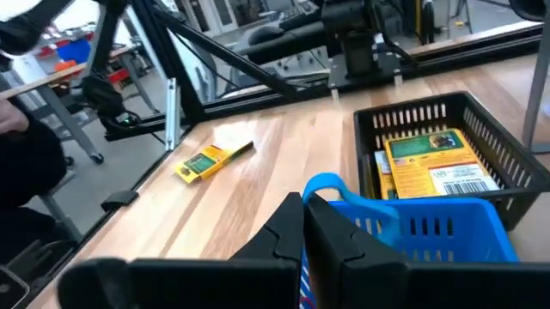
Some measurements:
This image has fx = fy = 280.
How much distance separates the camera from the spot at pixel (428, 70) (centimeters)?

46.6 cm

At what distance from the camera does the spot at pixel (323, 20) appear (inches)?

18.0 in

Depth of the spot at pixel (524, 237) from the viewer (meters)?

0.196 m

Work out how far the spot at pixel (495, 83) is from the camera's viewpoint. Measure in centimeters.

38.0 cm

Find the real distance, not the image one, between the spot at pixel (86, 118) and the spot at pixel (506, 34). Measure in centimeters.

405.9 cm

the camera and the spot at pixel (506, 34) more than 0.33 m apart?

yes

